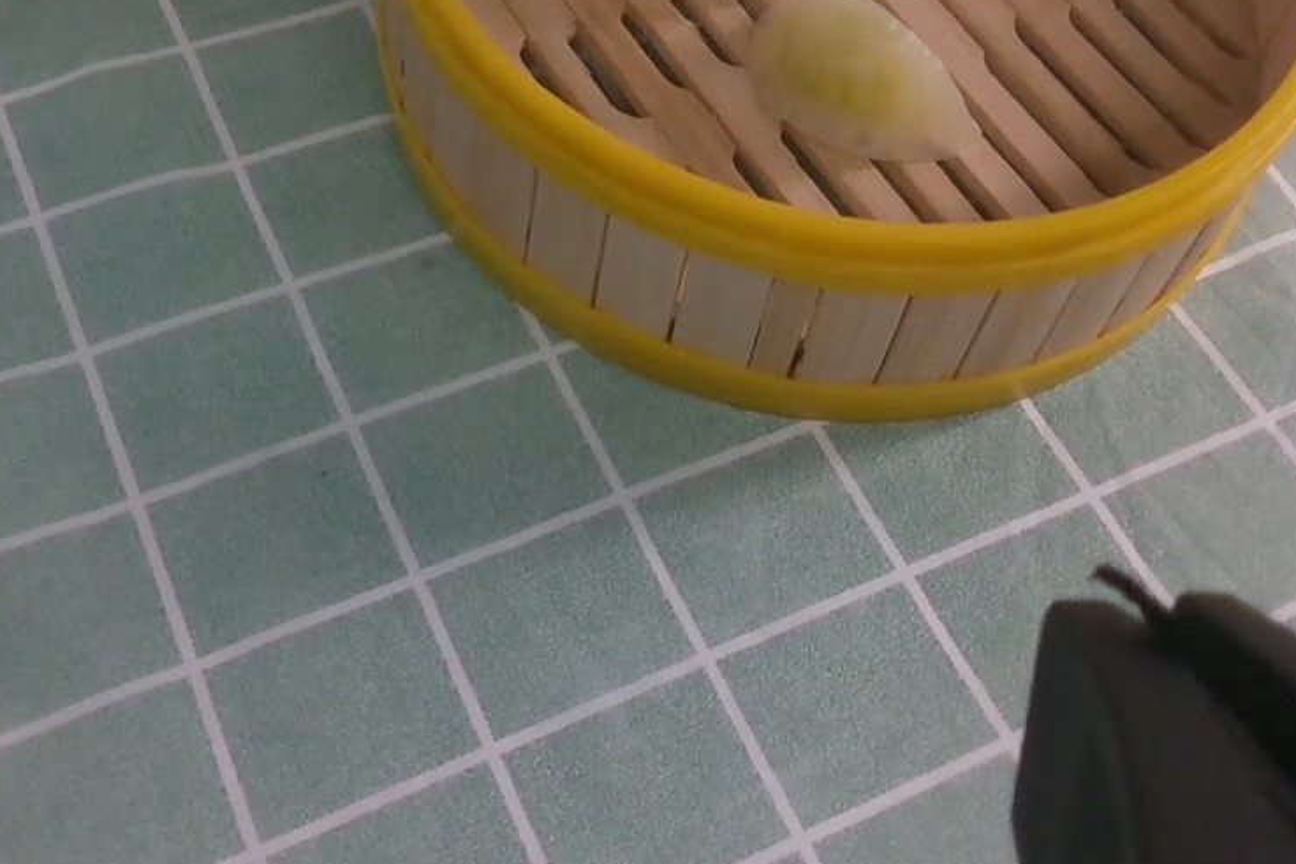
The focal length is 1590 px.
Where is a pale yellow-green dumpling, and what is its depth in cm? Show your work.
Pixel: (851, 81)
Endpoints: (761, 19), (966, 149)
Size in pixels = √((966 - 761)² + (149 - 19)²) = 243 px
True size ≈ 5.6 cm
Distance = focal length · true size / size in pixels = 1590 · 5.6 / 243 = 36.6 cm
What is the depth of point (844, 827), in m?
0.309
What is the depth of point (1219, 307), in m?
0.385
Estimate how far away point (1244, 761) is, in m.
0.088
